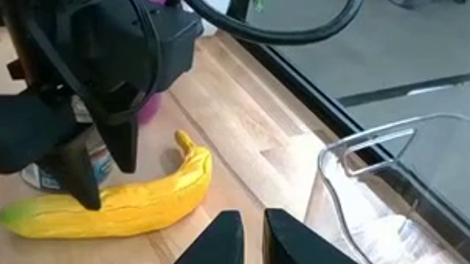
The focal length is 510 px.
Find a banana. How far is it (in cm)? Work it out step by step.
Position in the image: (146, 207)
Edge pixels: (37, 237), (211, 162)
Apparent size = √((211 − 37)² + (237 − 162)²) = 189 px
Physical size ≈ 14.4 cm
Depth = focal length × physical size / apparent size = 510 × 14.4 / 189 = 38.9 cm
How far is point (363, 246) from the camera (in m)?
0.415
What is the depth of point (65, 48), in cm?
27.8
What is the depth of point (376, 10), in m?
3.100
